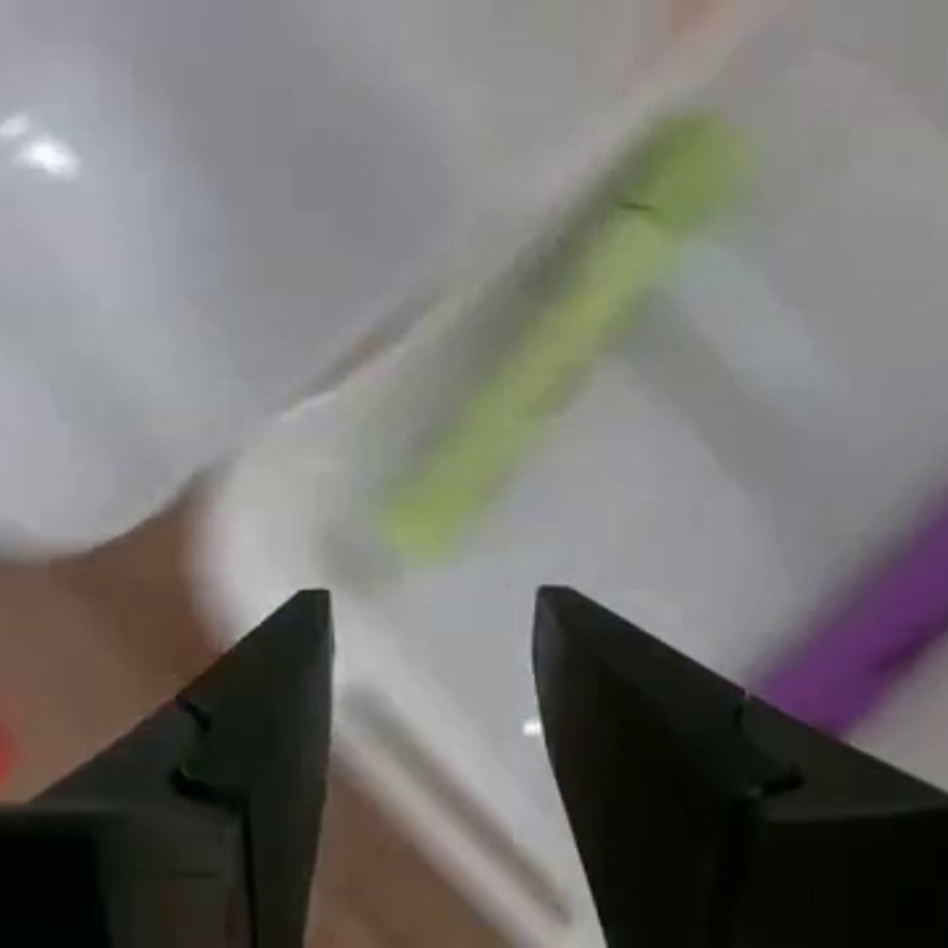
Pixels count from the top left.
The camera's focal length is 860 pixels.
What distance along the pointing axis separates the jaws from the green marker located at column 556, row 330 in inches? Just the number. 4
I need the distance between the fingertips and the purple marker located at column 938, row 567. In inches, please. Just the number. 5
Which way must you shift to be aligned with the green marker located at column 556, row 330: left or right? right
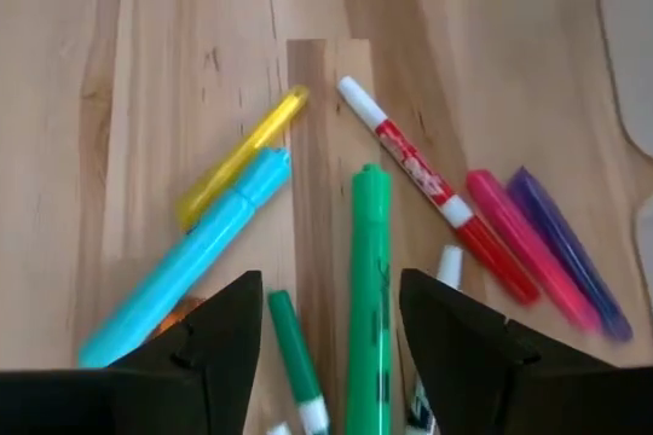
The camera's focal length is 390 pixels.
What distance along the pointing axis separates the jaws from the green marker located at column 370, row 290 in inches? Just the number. 2
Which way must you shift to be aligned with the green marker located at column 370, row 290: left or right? right
